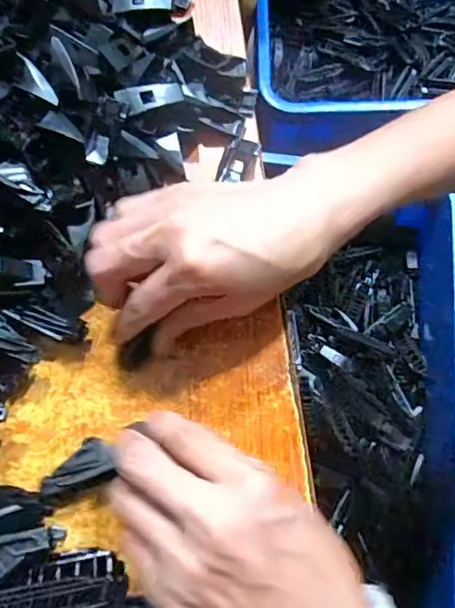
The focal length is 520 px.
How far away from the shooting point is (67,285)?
0.29m

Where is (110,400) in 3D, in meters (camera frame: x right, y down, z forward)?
(-0.064, 0.050, 0.295)

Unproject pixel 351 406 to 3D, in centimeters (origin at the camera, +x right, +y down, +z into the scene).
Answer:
(14.7, 11.6, 64.7)

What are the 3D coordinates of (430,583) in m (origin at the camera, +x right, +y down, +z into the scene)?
(0.205, 0.277, 0.584)

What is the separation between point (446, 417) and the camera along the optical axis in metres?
0.63

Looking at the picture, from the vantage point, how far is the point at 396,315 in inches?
26.80

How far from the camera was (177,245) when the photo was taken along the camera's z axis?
0.23m

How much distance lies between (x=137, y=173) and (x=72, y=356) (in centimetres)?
11.3

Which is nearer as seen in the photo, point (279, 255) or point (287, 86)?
point (279, 255)

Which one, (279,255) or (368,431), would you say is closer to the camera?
(279,255)

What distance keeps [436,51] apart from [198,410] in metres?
0.68

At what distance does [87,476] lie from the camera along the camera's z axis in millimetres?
270

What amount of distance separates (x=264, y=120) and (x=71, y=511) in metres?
0.54

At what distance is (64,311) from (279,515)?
153mm

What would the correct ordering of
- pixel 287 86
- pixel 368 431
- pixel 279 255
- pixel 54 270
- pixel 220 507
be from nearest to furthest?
pixel 220 507 → pixel 279 255 → pixel 54 270 → pixel 368 431 → pixel 287 86

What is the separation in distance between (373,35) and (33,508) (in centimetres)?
73.2

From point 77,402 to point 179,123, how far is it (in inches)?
6.86

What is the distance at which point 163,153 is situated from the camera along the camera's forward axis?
30.8cm

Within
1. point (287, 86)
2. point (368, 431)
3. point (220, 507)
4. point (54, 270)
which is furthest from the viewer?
point (287, 86)

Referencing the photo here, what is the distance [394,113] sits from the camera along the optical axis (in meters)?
0.65

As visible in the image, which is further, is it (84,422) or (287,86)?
(287,86)

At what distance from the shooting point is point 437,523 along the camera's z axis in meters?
0.61

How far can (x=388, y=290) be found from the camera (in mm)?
693
